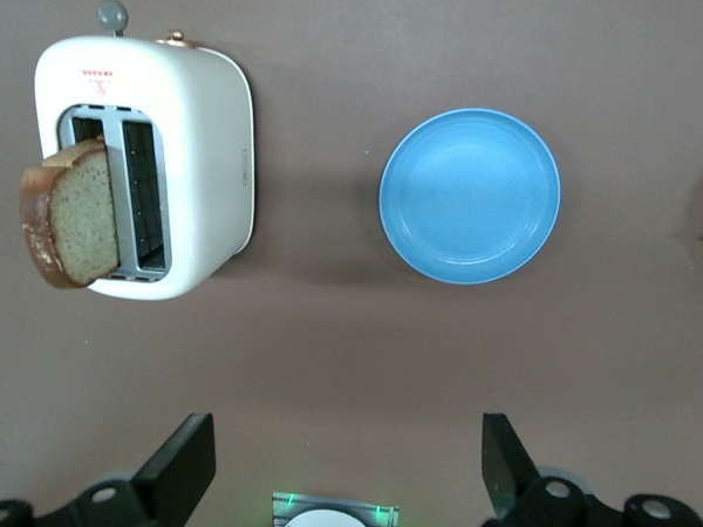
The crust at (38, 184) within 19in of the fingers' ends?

Yes

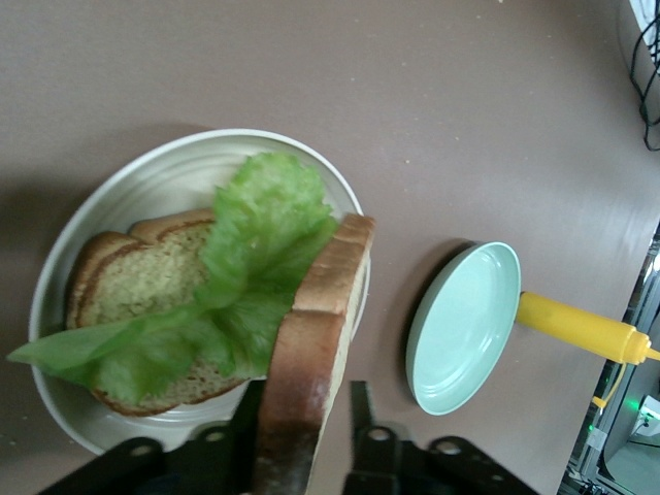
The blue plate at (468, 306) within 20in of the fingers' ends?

Yes

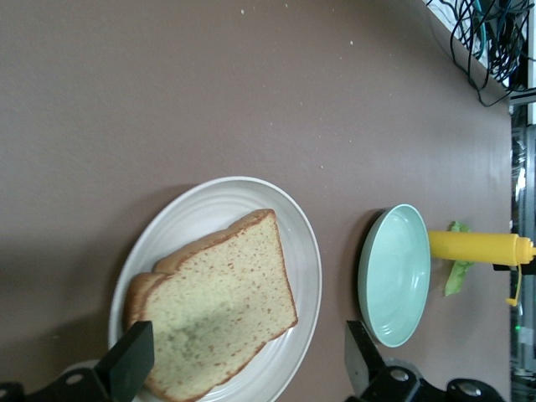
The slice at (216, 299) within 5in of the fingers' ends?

Yes

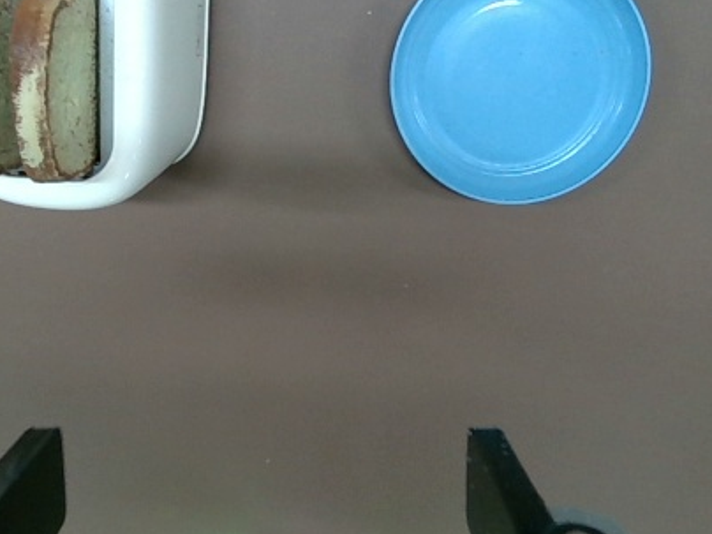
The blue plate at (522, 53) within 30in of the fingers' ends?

Yes

